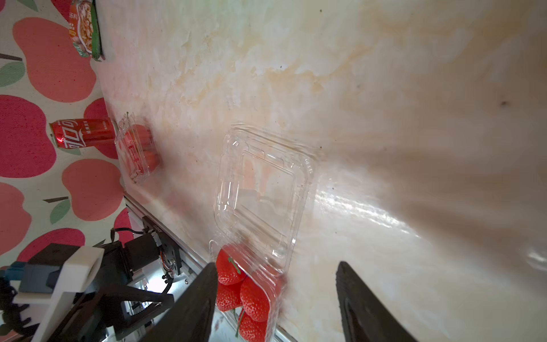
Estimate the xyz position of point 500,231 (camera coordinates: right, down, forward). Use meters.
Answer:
(0.105, 0.028, 0.089)

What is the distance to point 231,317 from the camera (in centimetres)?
28.6

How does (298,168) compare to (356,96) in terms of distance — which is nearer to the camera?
(356,96)

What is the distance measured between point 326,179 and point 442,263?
76mm

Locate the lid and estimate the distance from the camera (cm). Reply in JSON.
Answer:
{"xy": [260, 195], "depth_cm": 18.9}

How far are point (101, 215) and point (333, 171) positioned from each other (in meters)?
0.799

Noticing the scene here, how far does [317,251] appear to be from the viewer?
0.158 metres

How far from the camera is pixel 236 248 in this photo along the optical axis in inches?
8.62

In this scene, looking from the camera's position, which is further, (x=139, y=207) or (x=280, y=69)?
(x=139, y=207)

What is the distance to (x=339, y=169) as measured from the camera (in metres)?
0.132

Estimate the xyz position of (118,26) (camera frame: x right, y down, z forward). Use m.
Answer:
(-0.281, -0.238, 0.345)

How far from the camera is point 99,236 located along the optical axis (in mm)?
641

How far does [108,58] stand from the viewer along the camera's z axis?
423 mm

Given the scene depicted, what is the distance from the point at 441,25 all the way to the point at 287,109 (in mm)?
92

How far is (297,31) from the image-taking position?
13.2cm

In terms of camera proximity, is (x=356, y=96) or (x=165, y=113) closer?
(x=356, y=96)

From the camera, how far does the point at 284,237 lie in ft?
0.590

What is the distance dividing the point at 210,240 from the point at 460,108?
289 mm
